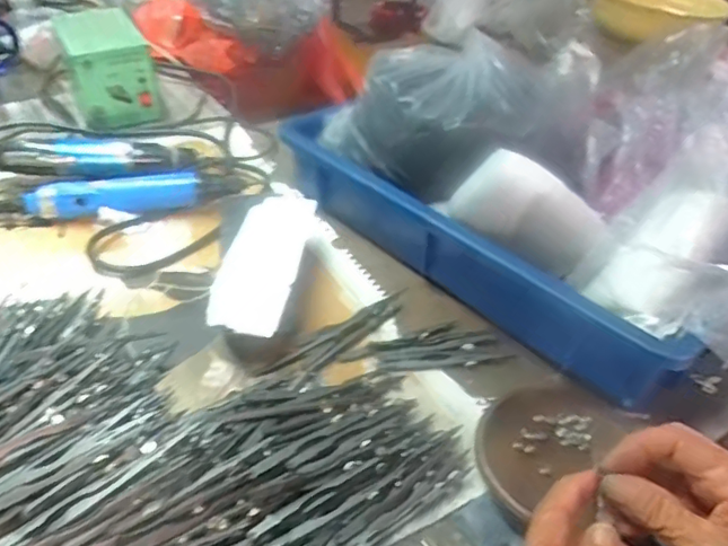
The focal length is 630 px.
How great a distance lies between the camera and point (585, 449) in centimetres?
42.9

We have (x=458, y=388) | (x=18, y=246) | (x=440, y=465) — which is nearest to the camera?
(x=440, y=465)

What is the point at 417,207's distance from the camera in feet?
1.732

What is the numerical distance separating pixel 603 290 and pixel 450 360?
12.3 centimetres

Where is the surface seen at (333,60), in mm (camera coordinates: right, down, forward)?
(-52, -358, 1066)

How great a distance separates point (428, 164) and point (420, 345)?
15.3 centimetres

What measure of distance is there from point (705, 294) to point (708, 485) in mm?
153

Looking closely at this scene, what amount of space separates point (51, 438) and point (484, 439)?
0.275 metres

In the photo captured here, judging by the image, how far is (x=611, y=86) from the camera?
1.926 feet

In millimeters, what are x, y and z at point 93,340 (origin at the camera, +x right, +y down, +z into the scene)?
(-200, 49, 459)

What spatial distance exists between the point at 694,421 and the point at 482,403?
0.159 metres

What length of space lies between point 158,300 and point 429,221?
0.241 metres

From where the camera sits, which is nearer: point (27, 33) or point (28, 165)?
point (28, 165)

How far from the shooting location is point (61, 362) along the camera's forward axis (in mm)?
431

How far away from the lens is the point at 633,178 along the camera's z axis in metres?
0.560

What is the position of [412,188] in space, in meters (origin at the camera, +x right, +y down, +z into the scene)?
(0.043, -0.075, 0.566)

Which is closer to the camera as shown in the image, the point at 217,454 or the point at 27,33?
the point at 217,454

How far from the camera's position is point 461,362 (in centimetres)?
50.1

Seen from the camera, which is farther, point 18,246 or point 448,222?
point 18,246

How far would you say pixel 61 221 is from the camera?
0.621 metres

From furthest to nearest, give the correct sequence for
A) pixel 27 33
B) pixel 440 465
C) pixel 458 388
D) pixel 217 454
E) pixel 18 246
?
1. pixel 27 33
2. pixel 18 246
3. pixel 458 388
4. pixel 440 465
5. pixel 217 454

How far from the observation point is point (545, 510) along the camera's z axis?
0.308 m

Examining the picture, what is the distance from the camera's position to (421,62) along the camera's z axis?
1.772 ft
